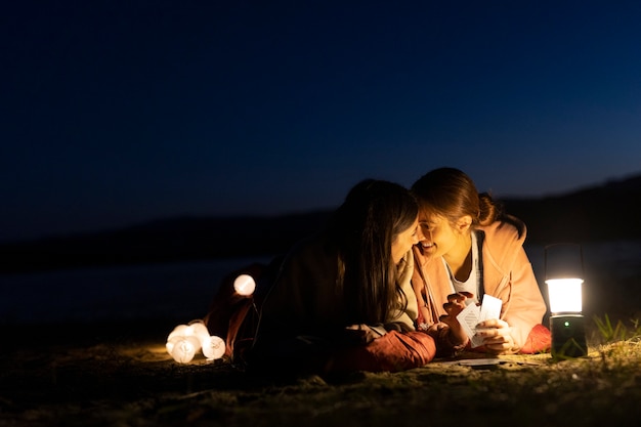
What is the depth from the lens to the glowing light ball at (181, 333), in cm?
534.8
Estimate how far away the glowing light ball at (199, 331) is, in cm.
535.2
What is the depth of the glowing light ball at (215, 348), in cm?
516.8
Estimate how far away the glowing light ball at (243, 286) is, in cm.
532.8
